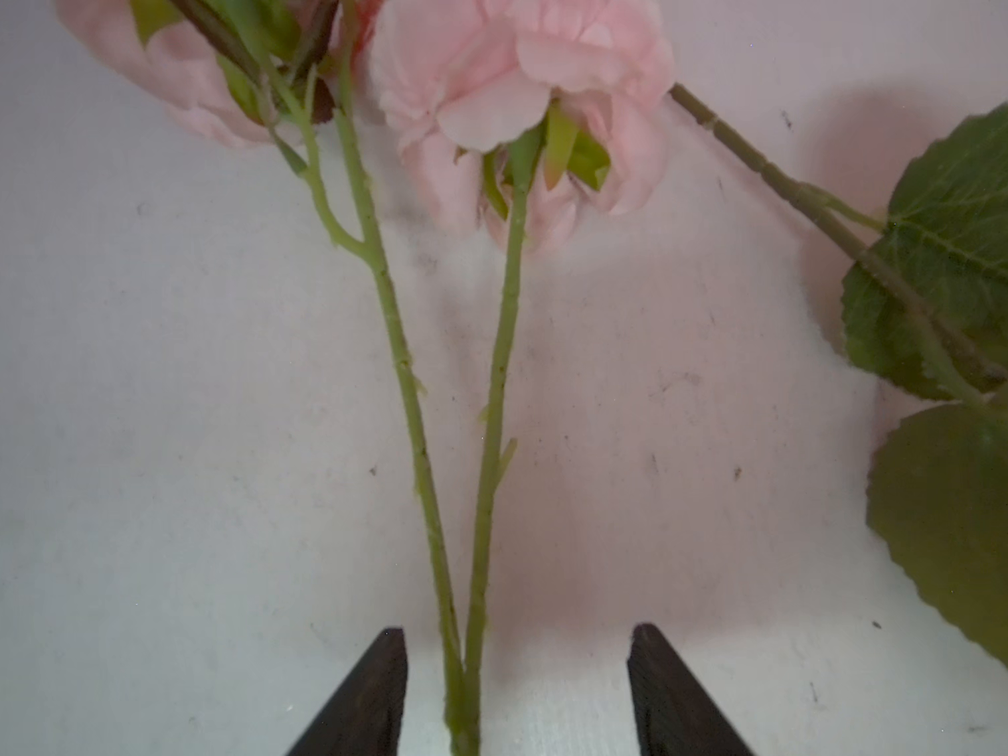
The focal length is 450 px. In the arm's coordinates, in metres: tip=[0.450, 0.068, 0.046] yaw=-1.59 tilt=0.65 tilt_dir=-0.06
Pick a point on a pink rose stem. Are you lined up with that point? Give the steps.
Pink rose stem: at (465, 655)
Going straight down, the gripper lands at: (522, 610)
Error right in the picture: about -0.016 m
Error up in the picture: about -0.011 m
Picture right, in the arm's axes = (cos(yaw), sin(yaw)) = (cos(-1.59), sin(-1.59)) = (-0.019, -1.000)
Picture up, in the arm's axes = (-sin(yaw), cos(yaw)) = (1.000, -0.019)
Move = error right * picture right + error up * picture up = -0.016 * (-0.019, -1.000) + (-0.011) * (1.000, -0.019) = (-0.011, 0.016) m
Target = tip + move = (0.450, 0.068) + (-0.011, 0.016) = (0.439, 0.084) m
Distance to move = sqrt((-0.011)^2 + 0.016^2) = 0.019 m
Lined up (within 0.02 m)? 0.019 < 0.02, so yes
